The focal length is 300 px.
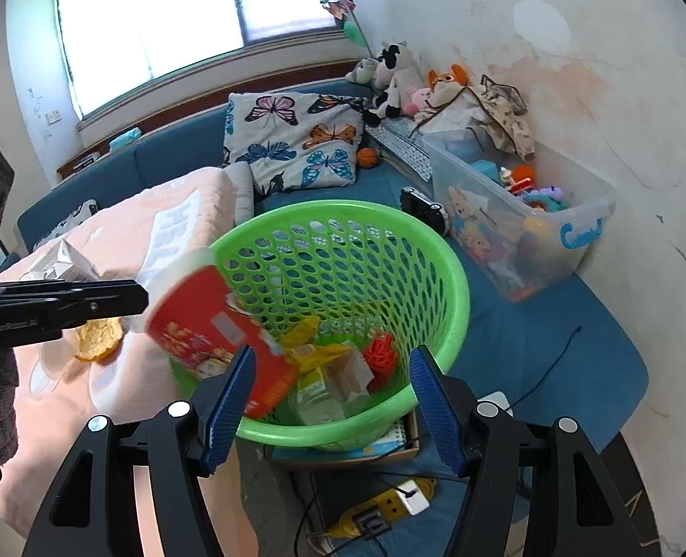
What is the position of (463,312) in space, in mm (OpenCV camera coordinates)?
(92, 26, 214)

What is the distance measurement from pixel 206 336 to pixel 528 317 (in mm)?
596

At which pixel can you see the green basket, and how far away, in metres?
(446, 277), 0.252 metres

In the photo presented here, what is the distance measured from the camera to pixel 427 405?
0.096 meters

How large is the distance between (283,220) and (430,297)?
0.189 meters

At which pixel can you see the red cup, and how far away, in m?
(214,330), 0.183 m

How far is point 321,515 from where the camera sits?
346 millimetres

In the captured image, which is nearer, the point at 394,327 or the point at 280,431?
the point at 280,431

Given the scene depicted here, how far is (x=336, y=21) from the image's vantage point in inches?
58.16

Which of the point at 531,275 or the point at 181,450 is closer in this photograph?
the point at 181,450

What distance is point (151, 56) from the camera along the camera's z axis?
126.6cm

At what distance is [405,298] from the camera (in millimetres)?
351

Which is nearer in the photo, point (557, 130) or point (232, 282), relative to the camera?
point (232, 282)

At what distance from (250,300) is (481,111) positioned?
2.511 feet

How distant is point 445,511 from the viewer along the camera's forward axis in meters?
0.318

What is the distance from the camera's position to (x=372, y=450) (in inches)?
13.71

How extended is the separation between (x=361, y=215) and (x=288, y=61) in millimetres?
1825

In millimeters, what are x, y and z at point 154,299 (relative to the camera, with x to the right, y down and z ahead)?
(-120, 14, 163)

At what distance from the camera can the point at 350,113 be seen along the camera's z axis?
1.110 m

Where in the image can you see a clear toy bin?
[586,233]
